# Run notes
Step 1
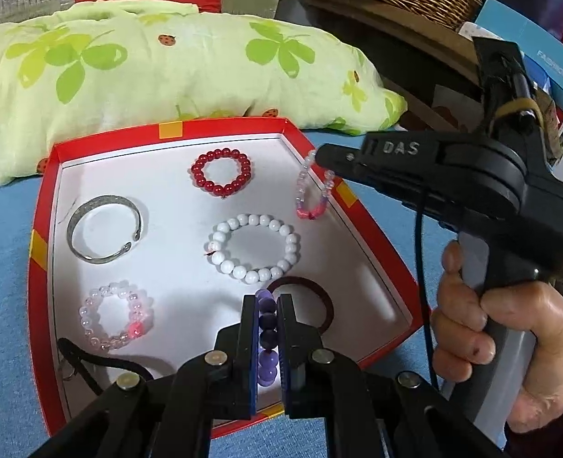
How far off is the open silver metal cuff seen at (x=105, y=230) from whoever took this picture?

approximately 18.7 centimeters

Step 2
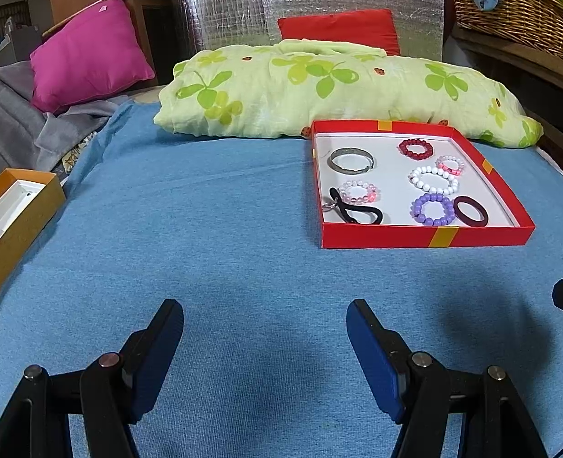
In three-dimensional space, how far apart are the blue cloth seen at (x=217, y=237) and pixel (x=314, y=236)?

approximately 10.2 centimeters

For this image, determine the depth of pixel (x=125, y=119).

approximately 55.3 centimeters

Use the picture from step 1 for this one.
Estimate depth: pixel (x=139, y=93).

approximately 22.0 centimeters

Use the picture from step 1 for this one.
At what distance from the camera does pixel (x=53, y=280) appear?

approximately 14.9 centimeters

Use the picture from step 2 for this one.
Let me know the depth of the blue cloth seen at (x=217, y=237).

approximately 29.6 centimeters

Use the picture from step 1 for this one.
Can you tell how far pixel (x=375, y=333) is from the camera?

approximately 19.7 centimeters

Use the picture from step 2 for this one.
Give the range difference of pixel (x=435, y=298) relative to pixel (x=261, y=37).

approximately -65.3 centimeters

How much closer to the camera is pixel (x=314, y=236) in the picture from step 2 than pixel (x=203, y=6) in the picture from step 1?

25.9 centimeters

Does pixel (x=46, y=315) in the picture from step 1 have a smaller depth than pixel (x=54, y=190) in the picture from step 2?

yes

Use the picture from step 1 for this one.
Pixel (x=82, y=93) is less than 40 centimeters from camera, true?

yes

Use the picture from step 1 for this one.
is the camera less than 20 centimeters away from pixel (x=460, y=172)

yes

